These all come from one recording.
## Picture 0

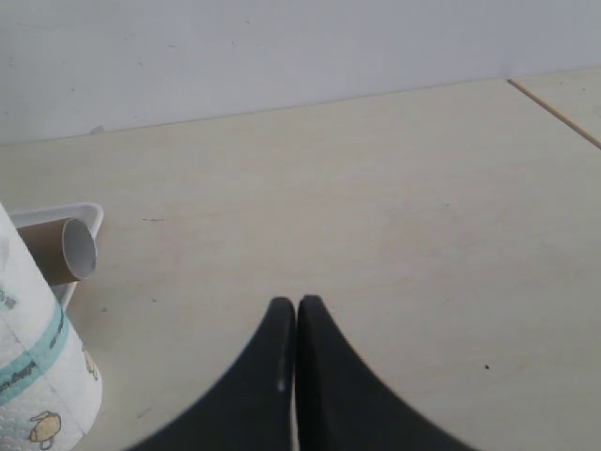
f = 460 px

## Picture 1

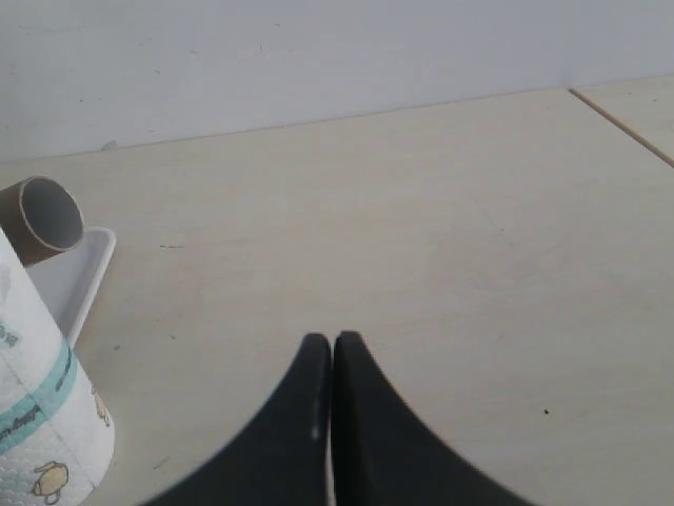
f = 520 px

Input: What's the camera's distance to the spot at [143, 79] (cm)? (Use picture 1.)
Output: approx. 64.0 centimeters
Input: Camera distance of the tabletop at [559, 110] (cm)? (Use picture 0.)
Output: approx. 59.0 centimeters
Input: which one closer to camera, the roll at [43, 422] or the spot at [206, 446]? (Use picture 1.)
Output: the roll at [43, 422]
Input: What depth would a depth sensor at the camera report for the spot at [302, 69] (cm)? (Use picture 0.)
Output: approx. 66.3 centimeters
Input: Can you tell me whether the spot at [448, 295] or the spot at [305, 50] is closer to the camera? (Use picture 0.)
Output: the spot at [448, 295]
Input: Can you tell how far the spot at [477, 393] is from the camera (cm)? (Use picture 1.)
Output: approx. 31.3 centimeters
